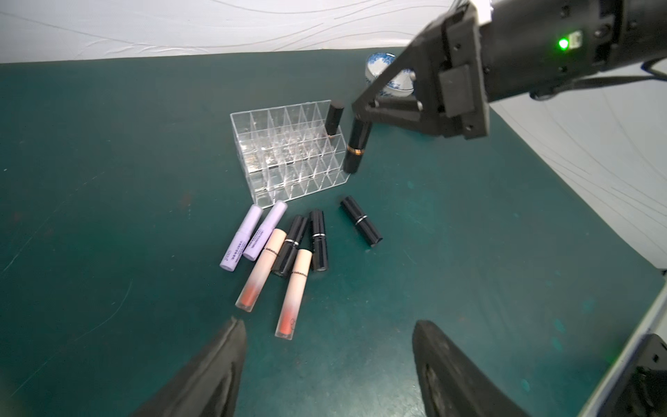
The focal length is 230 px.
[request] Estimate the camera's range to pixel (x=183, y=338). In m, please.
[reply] 0.232
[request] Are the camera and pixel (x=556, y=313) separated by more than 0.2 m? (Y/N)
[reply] Y
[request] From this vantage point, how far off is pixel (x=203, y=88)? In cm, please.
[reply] 39.8
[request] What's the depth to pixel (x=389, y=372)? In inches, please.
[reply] 10.2
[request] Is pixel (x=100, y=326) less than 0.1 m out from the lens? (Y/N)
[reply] N
